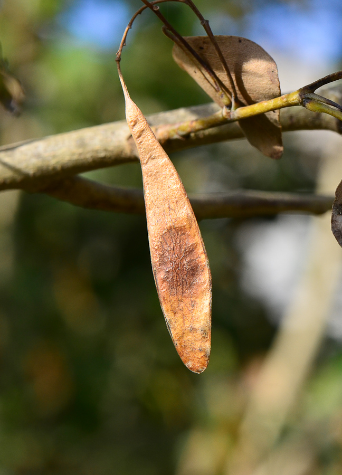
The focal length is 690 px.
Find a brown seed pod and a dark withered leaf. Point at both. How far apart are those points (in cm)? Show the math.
Brown seed pod: pixel (173, 247), depth ≈ 16.1 cm
Dark withered leaf: pixel (245, 82), depth ≈ 18.6 cm
Difference across the image ≈ 4.8 cm
Depth difference = 18.6 - 16.1 = 2.5 cm
Straight-line distance = sqrt(difference across the image^2 + depth difference^2) = sqrt(4.8^2 + 2.5^2) = 5.4 cm
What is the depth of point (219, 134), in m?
0.22
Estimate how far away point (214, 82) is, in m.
0.19
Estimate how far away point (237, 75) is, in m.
0.19
